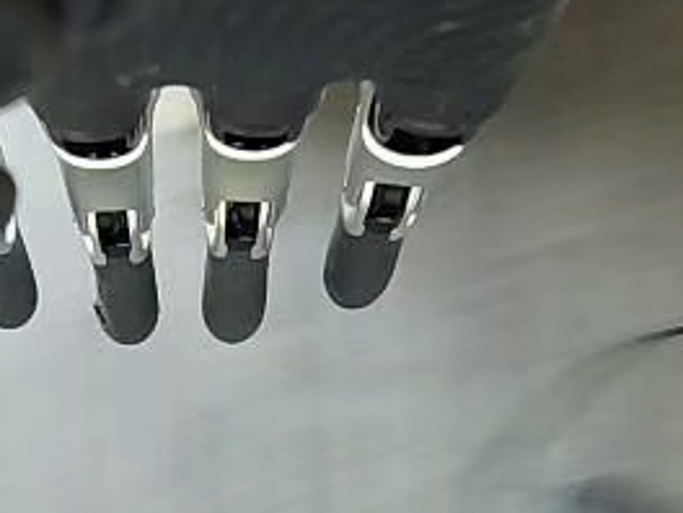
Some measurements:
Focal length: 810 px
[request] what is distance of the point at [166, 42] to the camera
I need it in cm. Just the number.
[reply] 9.0
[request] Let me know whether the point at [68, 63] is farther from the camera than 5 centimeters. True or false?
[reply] true
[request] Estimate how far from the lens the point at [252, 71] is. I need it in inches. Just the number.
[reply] 3.9
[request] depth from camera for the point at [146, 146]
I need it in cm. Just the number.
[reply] 13.6
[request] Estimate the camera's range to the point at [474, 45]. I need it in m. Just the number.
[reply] 0.103
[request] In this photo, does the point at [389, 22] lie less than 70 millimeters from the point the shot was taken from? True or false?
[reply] false
